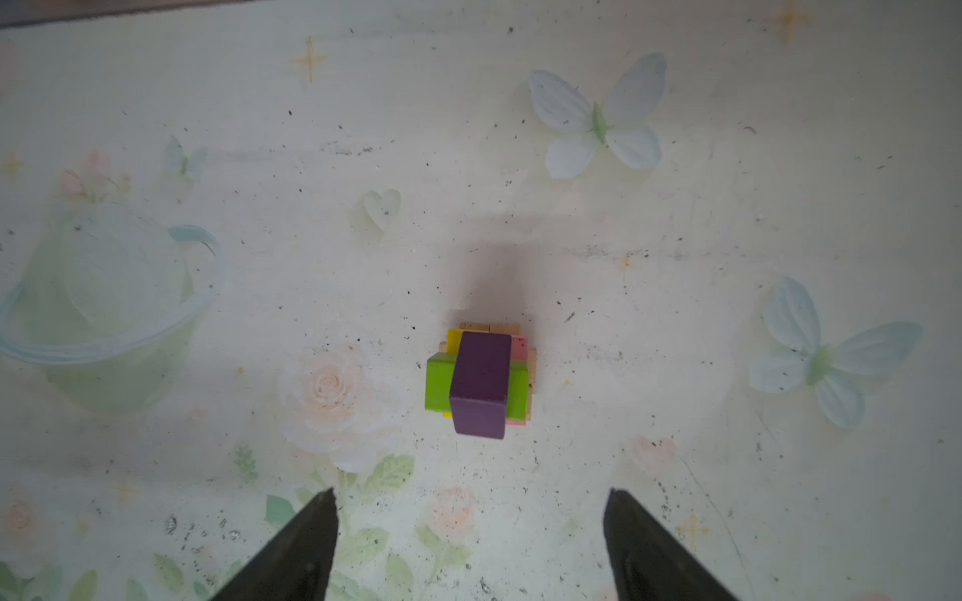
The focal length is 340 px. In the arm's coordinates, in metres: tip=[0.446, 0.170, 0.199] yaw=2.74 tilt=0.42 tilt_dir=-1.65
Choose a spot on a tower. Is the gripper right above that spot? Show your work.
Tower: at (481, 379)
Going straight down, the gripper lands at: (490, 413)
Error right in the picture ~ -0.005 m
Error up in the picture ~ 0.014 m
Picture right, in the arm's axes = (cos(yaw), sin(yaw)) = (cos(2.74), sin(2.74)) = (-0.920, 0.391)
Picture up, in the arm's axes = (-sin(yaw), cos(yaw)) = (-0.391, -0.920)
Move = error right * picture right + error up * picture up = -0.005 * (-0.920, 0.391) + 0.014 * (-0.391, -0.920) = (-0.001, -0.015) m
Target = tip + move = (0.446, 0.170) + (-0.001, -0.015) = (0.445, 0.155) m
Distance to move = sqrt((-0.001)**2 + (-0.015)**2) = 0.015 m
Lined up (within 0.02 m)? 0.015 < 0.02, so yes
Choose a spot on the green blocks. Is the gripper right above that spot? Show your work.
Green blocks: at (438, 383)
Going straight down, the gripper lands at: (490, 413)
Error right in the picture ~ -0.033 m
Error up in the picture ~ 0.007 m
Picture right, in the arm's axes = (cos(yaw), sin(yaw)) = (cos(2.74), sin(2.74)) = (-0.920, 0.391)
Picture up, in the arm's axes = (-sin(yaw), cos(yaw)) = (-0.391, -0.920)
Move = error right * picture right + error up * picture up = -0.033 * (-0.920, 0.391) + 0.007 * (-0.391, -0.920) = (0.028, -0.019) m
Target = tip + move = (0.446, 0.170) + (0.028, -0.019) = (0.474, 0.151) m
Distance to move = sqrt(0.028**2 + (-0.019)**2) = 0.034 m
Lined up (within 0.02 m)? 0.034 >= 0.02, so no
